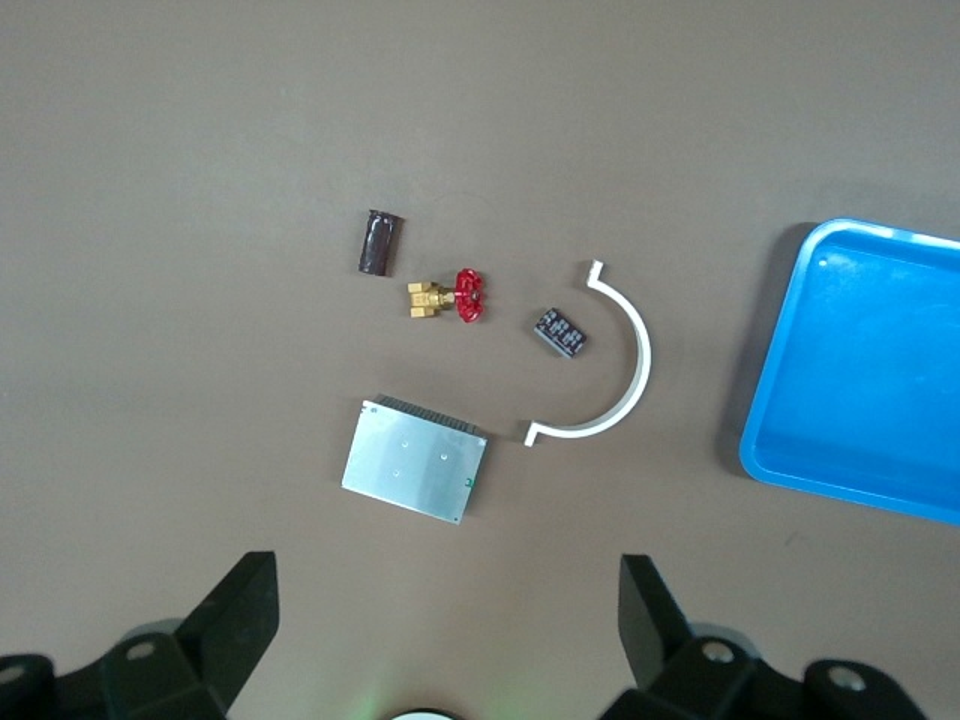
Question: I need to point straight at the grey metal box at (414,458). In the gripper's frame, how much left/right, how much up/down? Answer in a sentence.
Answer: In the gripper frame, pointing the fingers straight at the grey metal box at (414,458) calls for a shift of 0.062 m left and 0.068 m down.

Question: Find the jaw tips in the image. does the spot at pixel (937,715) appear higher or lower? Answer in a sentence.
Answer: The spot at pixel (937,715) is lower in the image.

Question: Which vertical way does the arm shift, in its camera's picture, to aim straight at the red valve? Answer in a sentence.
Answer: Go up to aim at the red valve.

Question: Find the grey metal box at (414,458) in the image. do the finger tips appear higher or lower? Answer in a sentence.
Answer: The finger tips are lower in the image.

